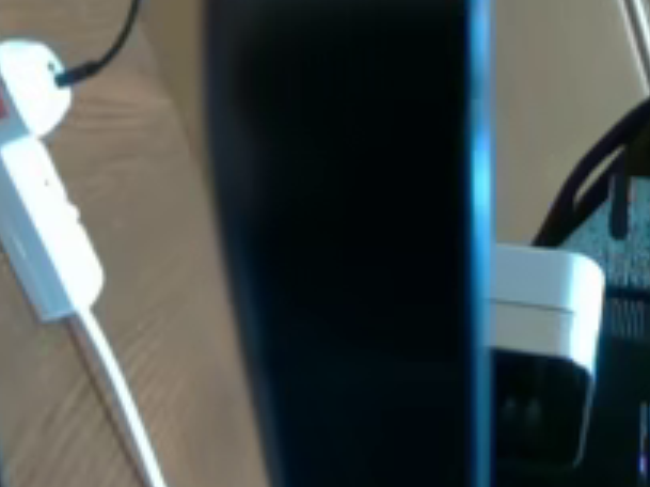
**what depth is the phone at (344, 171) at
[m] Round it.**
0.04 meters

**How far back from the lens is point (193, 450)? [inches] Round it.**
29 inches

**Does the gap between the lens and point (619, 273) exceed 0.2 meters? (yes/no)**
yes

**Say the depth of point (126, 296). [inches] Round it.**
29 inches

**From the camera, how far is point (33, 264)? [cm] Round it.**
58 centimeters

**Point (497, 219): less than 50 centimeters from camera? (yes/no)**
no

